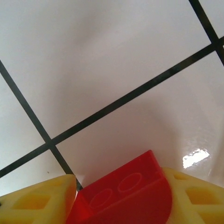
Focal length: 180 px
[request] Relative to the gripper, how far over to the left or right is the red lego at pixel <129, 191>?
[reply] right by 0.6 centimeters
